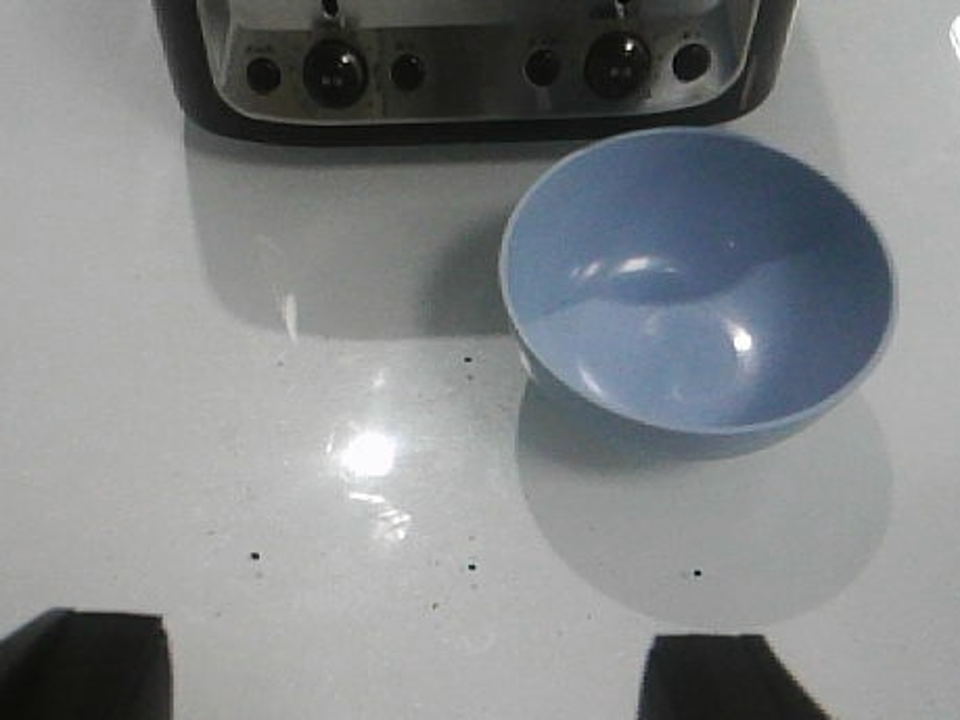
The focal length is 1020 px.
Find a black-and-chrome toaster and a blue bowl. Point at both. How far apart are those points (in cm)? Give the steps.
Black-and-chrome toaster: at (277, 72), depth: about 42.5 cm
Blue bowl: at (699, 287), depth: about 41.3 cm
Gap in the image plane: about 19.4 cm
Depth gap = 42.5 - 41.3 = 1.2 cm
Distance = sqrt(gap in the image plane^2 + depth gap^2) = sqrt(19.4^2 + 1.2^2) = 19.4 cm
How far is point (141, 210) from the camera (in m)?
0.457
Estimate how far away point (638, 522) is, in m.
0.371
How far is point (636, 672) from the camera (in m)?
0.343
